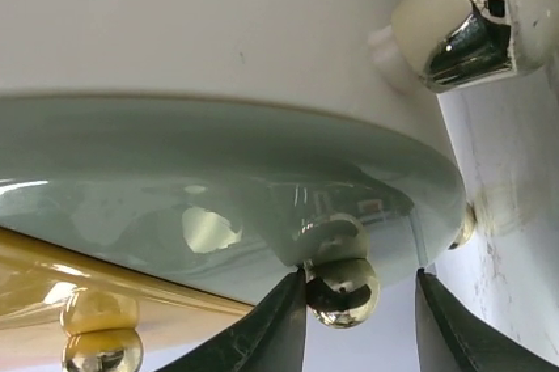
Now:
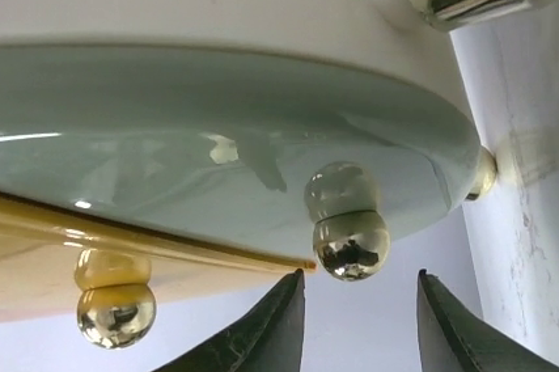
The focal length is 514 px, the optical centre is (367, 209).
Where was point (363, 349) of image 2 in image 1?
[332, 356]
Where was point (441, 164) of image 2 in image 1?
[429, 215]
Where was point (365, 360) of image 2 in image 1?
[335, 368]
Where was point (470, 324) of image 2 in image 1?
on the gripper
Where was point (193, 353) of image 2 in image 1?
on the gripper
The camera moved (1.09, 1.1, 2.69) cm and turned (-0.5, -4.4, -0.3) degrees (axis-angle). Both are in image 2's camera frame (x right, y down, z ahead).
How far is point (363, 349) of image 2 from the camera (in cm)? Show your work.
Same point in image 1: (332, 356)
Lens distortion: small
Corrected for the turn = (332, 356) rotated by (0.5, 4.4, 0.3) degrees = (371, 351)
Shift in x = 371 − 363 = 8 px, too small to triangulate
Depth ≈ 65.8 cm
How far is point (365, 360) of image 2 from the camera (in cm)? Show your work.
Same point in image 1: (335, 368)
Lens distortion: small
Corrected for the turn = (335, 368) rotated by (0.5, 4.4, 0.3) degrees = (374, 363)
Shift in x = 374 − 365 = 9 px, too small to triangulate
Depth ≈ 66.9 cm
